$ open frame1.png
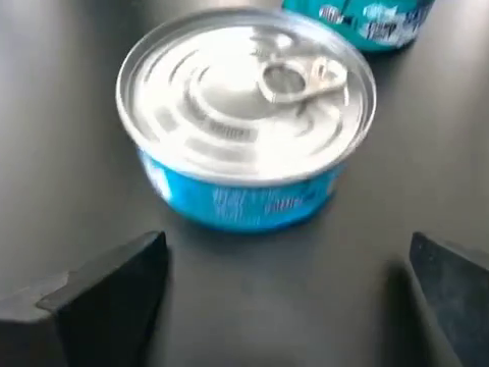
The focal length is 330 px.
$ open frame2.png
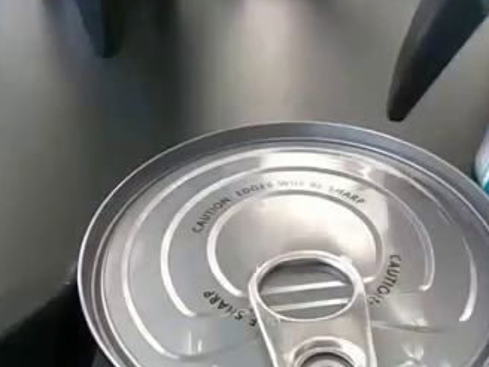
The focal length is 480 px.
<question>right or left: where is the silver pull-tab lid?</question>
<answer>right</answer>
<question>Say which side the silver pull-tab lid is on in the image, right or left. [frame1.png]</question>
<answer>right</answer>
